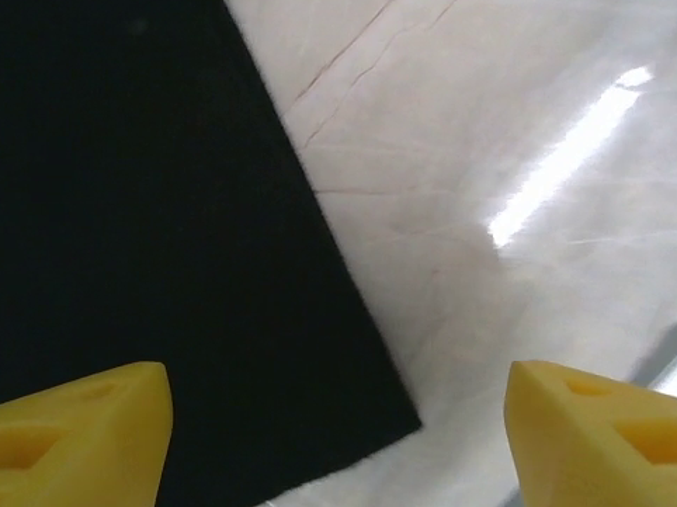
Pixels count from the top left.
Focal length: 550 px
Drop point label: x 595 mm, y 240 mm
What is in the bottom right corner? It is a yellow gripper finger.
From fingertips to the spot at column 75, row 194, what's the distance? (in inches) 2.5
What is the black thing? A piece of cloth
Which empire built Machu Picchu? The Inca Empire
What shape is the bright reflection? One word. Rectangular
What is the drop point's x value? 595 mm
